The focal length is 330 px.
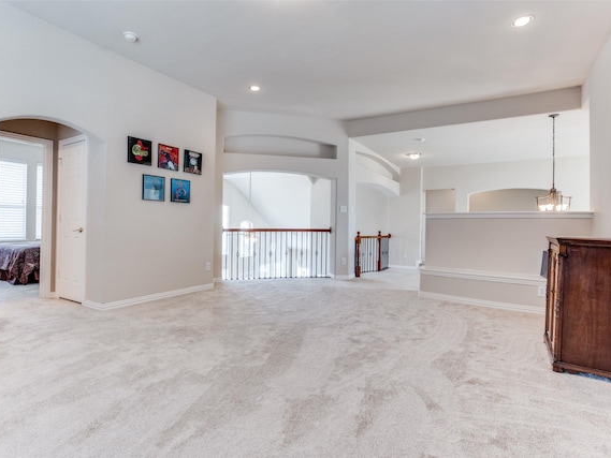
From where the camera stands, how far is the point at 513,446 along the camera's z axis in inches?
62.5

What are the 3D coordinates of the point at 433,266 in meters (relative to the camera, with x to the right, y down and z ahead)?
(1.89, 0.56, 4.97)

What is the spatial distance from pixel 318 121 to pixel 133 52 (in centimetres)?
344

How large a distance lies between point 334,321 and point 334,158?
12.8 feet

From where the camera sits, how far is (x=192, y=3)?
3.02 metres

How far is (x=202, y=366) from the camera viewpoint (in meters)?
2.36

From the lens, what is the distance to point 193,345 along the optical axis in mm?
2765

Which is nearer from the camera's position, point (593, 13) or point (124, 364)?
point (124, 364)

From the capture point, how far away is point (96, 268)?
3.90 meters

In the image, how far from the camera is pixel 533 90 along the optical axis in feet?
16.0

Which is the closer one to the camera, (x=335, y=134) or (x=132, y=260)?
(x=132, y=260)

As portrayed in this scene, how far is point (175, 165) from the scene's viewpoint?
4640 mm

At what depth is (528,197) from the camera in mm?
9997

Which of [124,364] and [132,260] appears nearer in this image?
[124,364]

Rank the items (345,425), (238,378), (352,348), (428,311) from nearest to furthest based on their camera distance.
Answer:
(345,425)
(238,378)
(352,348)
(428,311)

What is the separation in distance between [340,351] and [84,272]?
3319 mm

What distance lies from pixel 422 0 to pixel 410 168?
21.6 feet

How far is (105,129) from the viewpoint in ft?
12.6

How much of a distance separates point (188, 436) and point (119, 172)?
134 inches

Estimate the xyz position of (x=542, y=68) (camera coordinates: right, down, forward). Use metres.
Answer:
(2.95, -2.01, 4.21)

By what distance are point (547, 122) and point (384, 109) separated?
8.26ft

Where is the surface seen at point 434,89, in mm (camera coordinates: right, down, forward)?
(1864, -2026, 4864)

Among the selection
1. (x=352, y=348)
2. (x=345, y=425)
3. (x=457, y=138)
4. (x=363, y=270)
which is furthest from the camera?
(x=363, y=270)
